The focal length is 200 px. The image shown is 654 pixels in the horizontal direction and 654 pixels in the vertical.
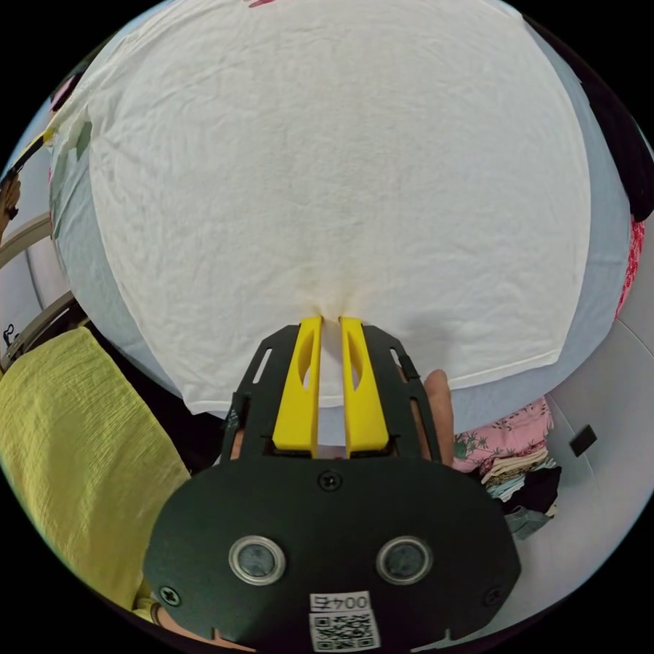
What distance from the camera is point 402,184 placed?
99 millimetres

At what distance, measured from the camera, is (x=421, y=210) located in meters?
0.104

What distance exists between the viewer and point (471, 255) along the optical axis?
11.2 cm

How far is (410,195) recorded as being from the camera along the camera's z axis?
3.96 inches

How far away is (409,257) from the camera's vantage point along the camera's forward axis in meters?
0.118

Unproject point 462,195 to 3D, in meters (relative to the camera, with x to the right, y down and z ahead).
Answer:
(0.085, -0.084, 0.094)

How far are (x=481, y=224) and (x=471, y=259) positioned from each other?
0.026 metres

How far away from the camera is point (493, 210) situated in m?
0.095

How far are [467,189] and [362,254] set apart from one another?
8.4cm

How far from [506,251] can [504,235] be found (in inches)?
0.47

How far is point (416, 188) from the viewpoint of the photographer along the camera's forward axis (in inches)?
3.85

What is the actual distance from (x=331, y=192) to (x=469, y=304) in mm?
127

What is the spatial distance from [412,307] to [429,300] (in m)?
0.014

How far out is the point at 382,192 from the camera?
0.103m

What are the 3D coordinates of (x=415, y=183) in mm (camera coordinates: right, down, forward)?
(53, -87, 97)

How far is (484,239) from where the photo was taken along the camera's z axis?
0.105 meters

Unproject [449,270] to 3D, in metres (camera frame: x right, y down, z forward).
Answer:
(0.083, -0.038, 0.119)

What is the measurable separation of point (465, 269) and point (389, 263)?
0.184 ft
